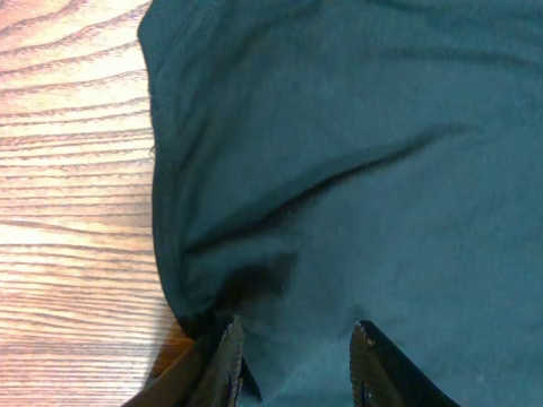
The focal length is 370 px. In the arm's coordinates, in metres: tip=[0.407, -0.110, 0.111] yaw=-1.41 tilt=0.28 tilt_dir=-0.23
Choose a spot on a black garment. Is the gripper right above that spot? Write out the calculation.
Black garment: at (406, 170)
Spot straight below the gripper: (274, 225)
Error right in the image ≈ 0.075 m
Error up in the image ≈ 0.030 m
Image right, in the arm's axes = (cos(yaw), sin(yaw)) = (cos(-1.41), sin(-1.41)) = (0.160, -0.987)
Image up, in the arm's axes = (-sin(yaw), cos(yaw)) = (0.987, 0.160)
Move = error right * image right + error up * image up = 0.075 * (0.160, -0.987) + 0.030 * (0.987, 0.160) = (0.042, -0.069) m
Goal = tip + move = (0.407, -0.110) + (0.042, -0.069) = (0.449, -0.179) m
Distance to move = sqrt(0.042^2 + (-0.069)^2) = 0.081 m
Lined up (within 0.02 m)? 0.081 >= 0.02, so no
